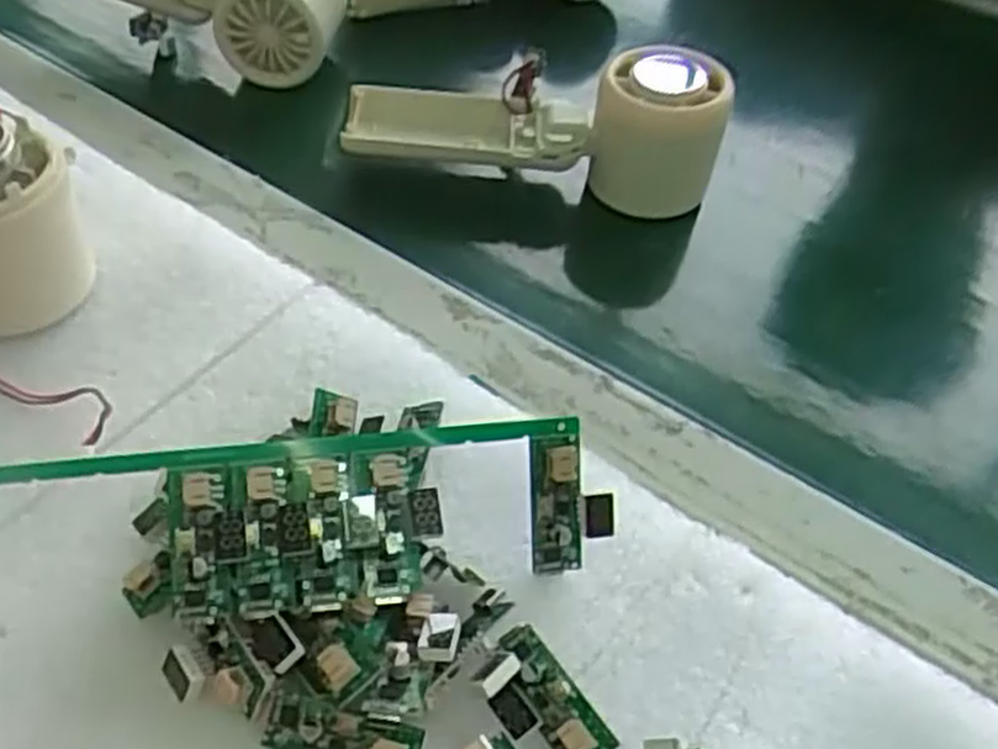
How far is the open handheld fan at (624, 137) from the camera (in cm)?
42.6
